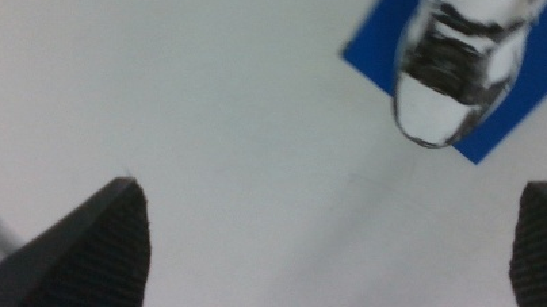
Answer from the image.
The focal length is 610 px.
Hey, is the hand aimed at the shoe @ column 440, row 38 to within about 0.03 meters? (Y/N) N
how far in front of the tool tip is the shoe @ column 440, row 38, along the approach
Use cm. 14.9
